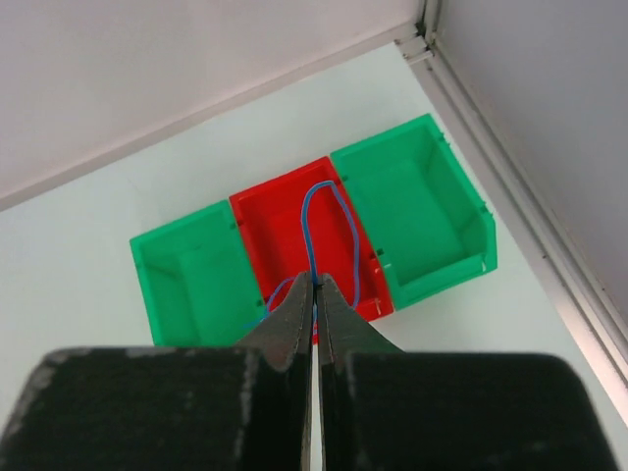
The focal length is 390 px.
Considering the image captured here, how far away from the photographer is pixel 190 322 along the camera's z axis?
459mm

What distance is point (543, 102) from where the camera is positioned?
0.42m

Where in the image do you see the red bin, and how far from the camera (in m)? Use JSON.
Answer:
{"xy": [280, 221], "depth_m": 0.485}

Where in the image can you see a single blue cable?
(305, 222)

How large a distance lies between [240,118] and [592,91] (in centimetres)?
41.6

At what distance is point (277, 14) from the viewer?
47.2 cm

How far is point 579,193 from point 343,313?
0.44 meters

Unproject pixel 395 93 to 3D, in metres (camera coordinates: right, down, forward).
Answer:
(0.106, -0.198, 0.525)

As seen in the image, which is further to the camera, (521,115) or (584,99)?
(521,115)

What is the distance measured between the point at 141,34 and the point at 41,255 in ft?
1.07

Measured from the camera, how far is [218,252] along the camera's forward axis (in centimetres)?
48.7

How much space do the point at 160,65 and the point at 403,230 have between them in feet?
1.20

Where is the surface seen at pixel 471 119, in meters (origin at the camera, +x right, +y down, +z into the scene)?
(0.208, -0.162, 0.519)

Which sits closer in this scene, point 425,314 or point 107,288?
point 425,314

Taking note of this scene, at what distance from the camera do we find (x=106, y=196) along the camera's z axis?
1.766ft

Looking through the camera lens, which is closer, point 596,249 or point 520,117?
point 596,249

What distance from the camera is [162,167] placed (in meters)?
0.54

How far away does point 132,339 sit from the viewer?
1.549 ft

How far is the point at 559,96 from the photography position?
396mm
